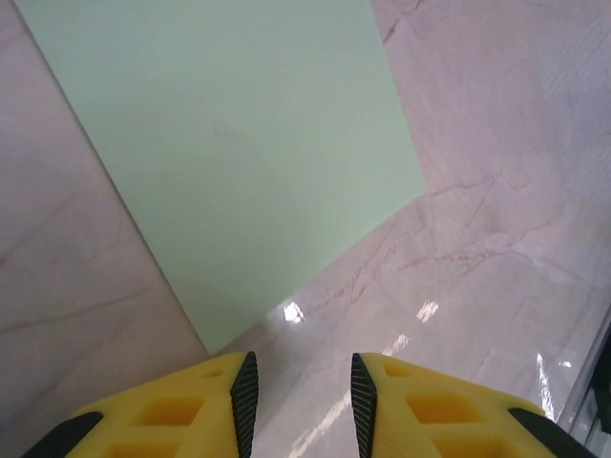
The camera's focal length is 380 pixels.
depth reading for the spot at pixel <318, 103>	10.7 cm.
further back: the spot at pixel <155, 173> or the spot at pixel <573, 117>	The spot at pixel <573, 117>.
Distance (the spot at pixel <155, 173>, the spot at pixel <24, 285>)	3.2 cm.
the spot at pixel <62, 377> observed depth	7.1 cm.
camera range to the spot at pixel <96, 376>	7.5 cm.
